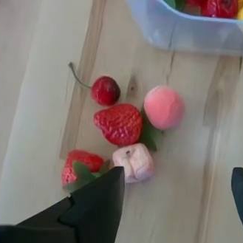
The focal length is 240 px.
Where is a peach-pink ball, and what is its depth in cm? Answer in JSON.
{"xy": [164, 107], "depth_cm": 16.8}
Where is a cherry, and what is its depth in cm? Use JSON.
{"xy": [106, 90], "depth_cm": 17.9}
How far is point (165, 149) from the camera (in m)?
0.191
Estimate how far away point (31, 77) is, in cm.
19.9
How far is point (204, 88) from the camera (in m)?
0.195
